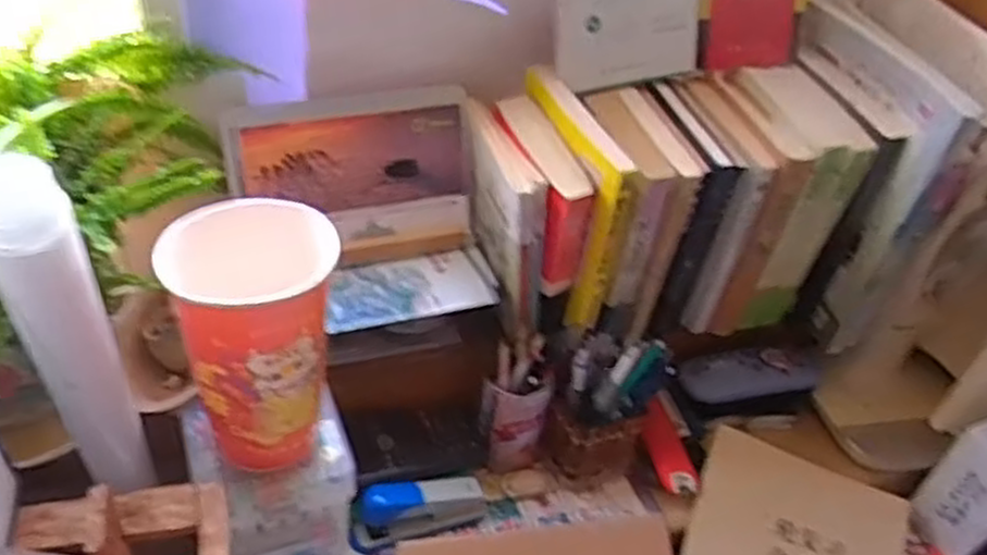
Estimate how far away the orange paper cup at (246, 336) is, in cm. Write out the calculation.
Edge pixels: (246, 197), (246, 472)
Physical size ≈ 19.4 cm
Size in pixels = 472 - 197 = 275 px
Focal length ≈ 850 px
Depth = focal length * physical size / size in pixels = 850 * 19.4 / 275 = 60.0 cm
